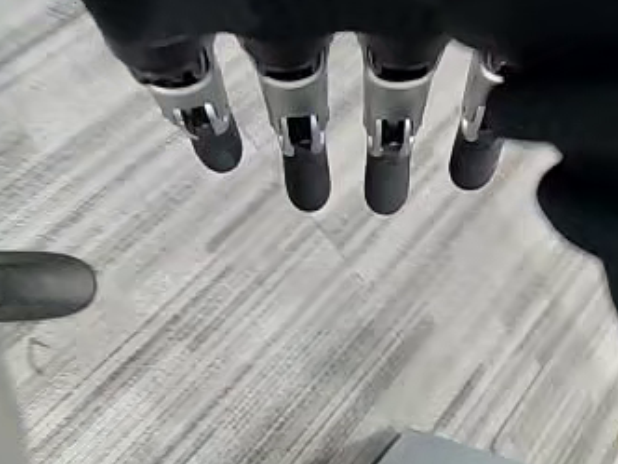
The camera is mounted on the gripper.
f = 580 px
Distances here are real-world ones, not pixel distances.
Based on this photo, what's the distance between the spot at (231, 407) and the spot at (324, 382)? Approx. 0.112 meters.
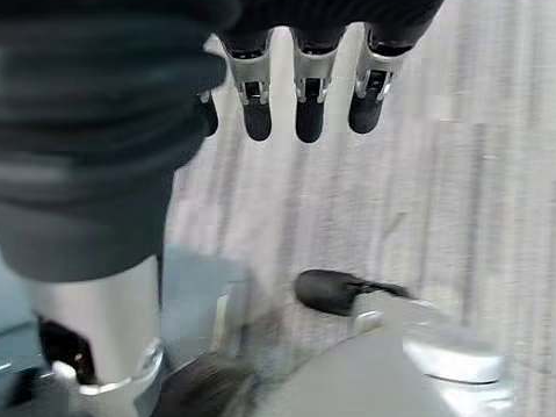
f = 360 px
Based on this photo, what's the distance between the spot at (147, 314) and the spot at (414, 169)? Approx. 0.590 meters.
